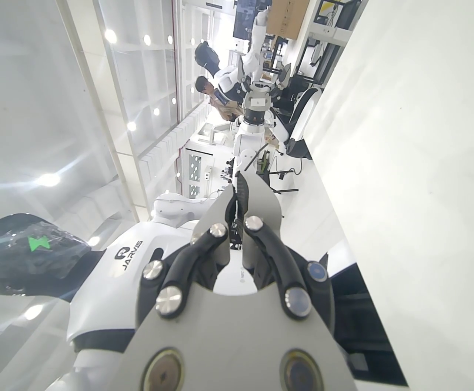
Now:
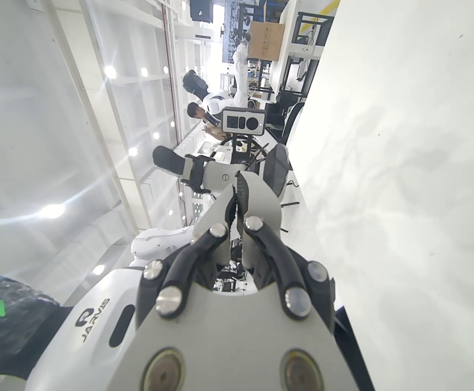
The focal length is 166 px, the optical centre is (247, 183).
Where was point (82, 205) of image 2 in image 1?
[79, 176]
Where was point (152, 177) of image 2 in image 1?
[150, 154]
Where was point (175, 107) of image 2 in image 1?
[177, 83]
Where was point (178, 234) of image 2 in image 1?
[197, 203]
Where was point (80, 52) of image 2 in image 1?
[80, 11]
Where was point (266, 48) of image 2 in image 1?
[286, 25]
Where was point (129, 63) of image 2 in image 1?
[132, 28]
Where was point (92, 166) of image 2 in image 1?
[89, 136]
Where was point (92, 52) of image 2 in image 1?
[93, 11]
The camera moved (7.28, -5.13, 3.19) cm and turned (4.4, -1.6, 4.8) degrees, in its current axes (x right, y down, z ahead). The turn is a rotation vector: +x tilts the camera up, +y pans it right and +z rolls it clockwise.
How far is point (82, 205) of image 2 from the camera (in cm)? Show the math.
Same point in image 1: (79, 176)
Lens distortion: small
Without the rotation = (79, 176) rotated by (-4.4, 1.6, -4.8) degrees = (88, 202)
Shift in x = 88 - 82 = 6 px, too small to triangulate
Estimated depth ≈ 323.8 cm
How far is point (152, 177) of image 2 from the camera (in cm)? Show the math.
Same point in image 1: (150, 154)
Lens distortion: small
Without the rotation = (150, 154) rotated by (-4.4, 1.6, -4.8) degrees = (155, 175)
Shift in x = 155 - 152 = 3 px, too small to triangulate
Estimated depth ≈ 411.2 cm
